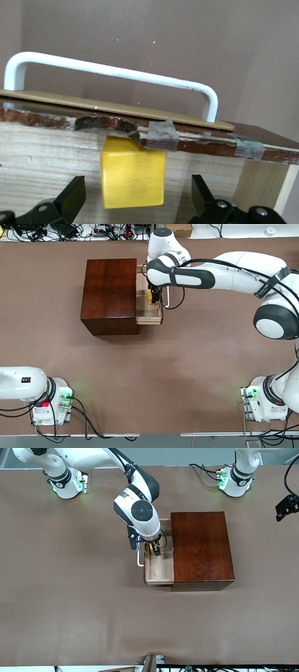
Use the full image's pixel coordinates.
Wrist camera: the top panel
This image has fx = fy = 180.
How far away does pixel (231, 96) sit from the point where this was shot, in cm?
Roughly 31.3 cm
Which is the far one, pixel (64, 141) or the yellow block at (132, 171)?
Pixel (64, 141)
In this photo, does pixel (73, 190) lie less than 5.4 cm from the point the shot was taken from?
Nope
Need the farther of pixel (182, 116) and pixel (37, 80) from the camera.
Pixel (37, 80)
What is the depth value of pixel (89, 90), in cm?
Roughly 28.4 cm
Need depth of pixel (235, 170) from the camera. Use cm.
Roughly 20.3 cm
